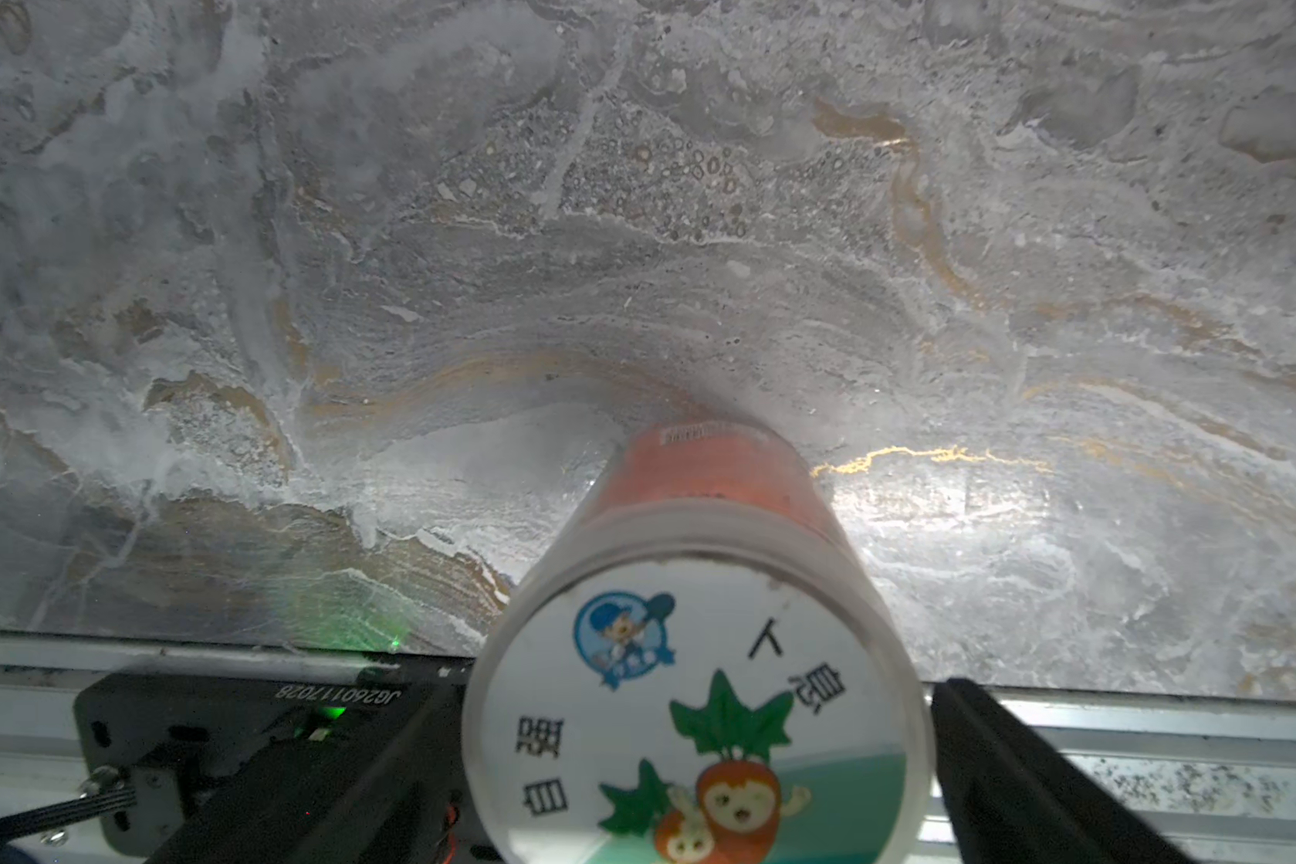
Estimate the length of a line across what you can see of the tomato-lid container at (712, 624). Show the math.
True span ≈ 7.2 cm
Edge pixels: (475, 665), (911, 665)
Span in pixels = 911 - 475 = 436 px
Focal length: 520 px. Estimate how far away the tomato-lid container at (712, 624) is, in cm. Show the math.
Distance = focal length * true span / span in pixels = 520 * 7.2 / 436 = 8.6 cm
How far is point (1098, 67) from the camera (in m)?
0.142
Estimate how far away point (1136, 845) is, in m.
0.061
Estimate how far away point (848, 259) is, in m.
0.155
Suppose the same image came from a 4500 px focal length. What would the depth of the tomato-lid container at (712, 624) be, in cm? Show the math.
Distance = focal length * true span / span in pixels = 4500 * 7.2 / 436 = 74.3 cm
